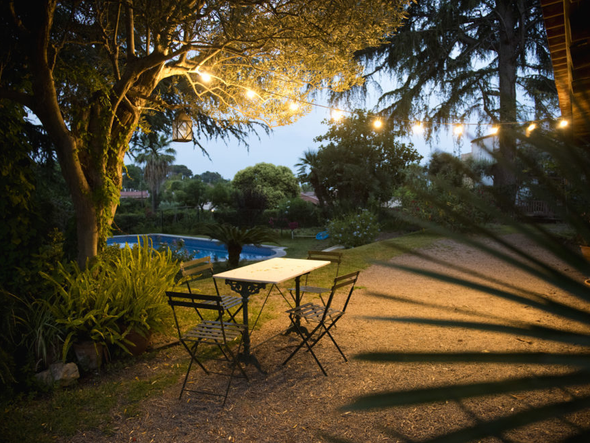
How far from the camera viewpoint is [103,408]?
10.9 ft

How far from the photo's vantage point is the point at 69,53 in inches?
260

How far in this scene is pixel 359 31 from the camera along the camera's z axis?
19.0 ft

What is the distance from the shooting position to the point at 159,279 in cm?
488

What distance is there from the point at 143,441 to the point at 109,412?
58 centimetres

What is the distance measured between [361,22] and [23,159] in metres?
4.68

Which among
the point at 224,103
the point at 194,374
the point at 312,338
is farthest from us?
the point at 224,103

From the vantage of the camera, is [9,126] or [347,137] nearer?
[9,126]

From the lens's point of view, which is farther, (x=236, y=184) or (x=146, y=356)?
(x=236, y=184)

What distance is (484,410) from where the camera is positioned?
118 inches

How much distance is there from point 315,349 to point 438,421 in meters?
1.77

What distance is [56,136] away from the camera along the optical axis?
178 inches

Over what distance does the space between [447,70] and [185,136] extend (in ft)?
46.4

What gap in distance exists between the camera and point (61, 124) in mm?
4501

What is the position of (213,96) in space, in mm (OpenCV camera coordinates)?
(-1618, -2483, 7870)

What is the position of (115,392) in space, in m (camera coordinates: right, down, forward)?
(-1.60, 1.53, 3.58)

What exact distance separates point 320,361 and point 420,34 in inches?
607

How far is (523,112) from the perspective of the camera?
1492cm

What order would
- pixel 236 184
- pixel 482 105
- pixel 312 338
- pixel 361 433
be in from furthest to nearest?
pixel 236 184, pixel 482 105, pixel 312 338, pixel 361 433

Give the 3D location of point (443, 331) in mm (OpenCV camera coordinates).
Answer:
(1926, 1416, 5047)

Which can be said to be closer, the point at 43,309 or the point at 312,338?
the point at 43,309

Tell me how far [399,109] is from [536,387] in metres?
18.0

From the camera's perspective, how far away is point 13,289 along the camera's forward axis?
13.5ft
